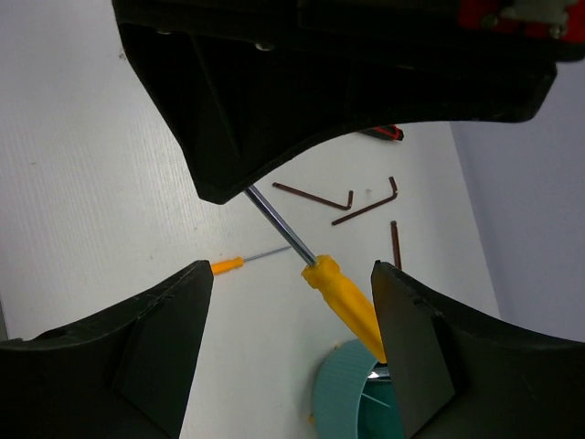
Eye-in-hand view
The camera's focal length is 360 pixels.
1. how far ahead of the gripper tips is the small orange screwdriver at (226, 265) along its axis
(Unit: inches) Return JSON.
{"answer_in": 5.2}
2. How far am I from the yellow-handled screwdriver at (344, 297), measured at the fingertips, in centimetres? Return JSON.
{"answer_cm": 3.2}
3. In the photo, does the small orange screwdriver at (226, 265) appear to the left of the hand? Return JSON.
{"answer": true}
